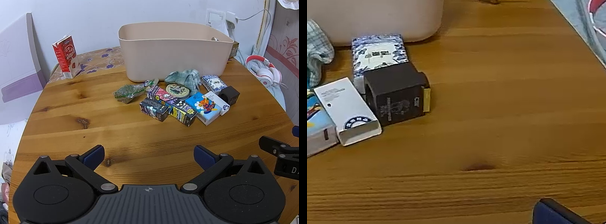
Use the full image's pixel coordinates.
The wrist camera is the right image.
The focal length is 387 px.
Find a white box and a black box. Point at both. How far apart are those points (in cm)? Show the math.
White box: at (348, 111), depth ≈ 28.4 cm
Black box: at (397, 93), depth ≈ 28.1 cm
Difference in the image plane ≈ 3.9 cm
Depth difference = 28.4 - 28.1 = 0.3 cm
Straight-line distance = √(difference in the image plane² + depth difference²) = √(3.9² + 0.3²) = 3.9 cm
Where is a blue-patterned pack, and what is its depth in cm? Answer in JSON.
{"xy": [379, 54], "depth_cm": 33.0}
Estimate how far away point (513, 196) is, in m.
0.24
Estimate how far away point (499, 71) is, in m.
0.35
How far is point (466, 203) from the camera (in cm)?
24.1
